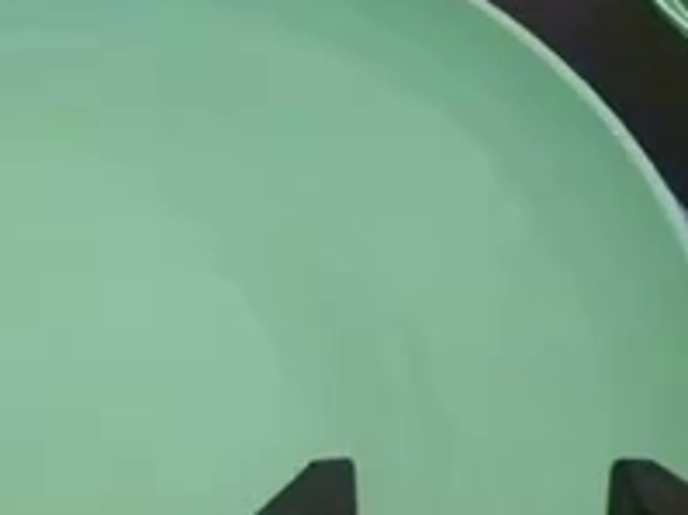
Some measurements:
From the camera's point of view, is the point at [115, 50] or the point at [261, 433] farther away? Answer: the point at [115, 50]
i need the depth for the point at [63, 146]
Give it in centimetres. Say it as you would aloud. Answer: twenty-four centimetres
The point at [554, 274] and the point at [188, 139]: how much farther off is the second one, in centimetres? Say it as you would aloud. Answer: three centimetres
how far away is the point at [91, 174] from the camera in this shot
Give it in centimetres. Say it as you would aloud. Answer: twenty-three centimetres
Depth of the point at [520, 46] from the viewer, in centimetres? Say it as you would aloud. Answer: twenty-two centimetres
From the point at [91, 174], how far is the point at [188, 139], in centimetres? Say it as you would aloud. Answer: two centimetres
